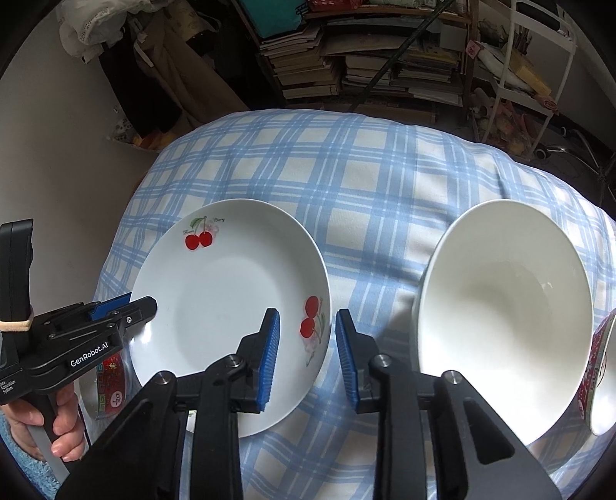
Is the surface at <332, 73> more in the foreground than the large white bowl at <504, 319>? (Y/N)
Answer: N
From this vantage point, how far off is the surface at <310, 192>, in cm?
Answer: approximately 19 centimetres
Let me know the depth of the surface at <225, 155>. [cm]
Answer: approximately 25 centimetres
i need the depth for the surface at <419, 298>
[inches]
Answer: approximately 4 inches
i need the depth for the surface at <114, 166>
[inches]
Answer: approximately 29 inches
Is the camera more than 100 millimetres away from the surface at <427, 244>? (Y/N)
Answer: Y
